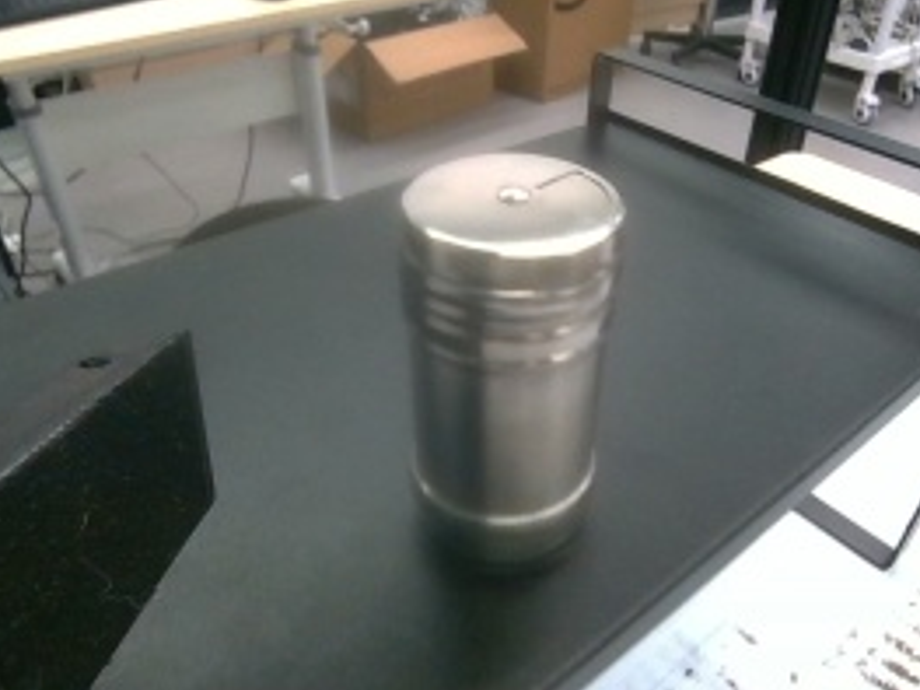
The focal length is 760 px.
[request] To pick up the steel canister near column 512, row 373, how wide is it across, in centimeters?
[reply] About 3.5 cm
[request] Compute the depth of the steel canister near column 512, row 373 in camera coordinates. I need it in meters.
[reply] About 0.132 m
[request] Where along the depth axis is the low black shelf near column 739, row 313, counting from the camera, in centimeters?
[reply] About 24.7 cm
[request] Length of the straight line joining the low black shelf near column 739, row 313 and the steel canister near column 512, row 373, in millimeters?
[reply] About 138 mm
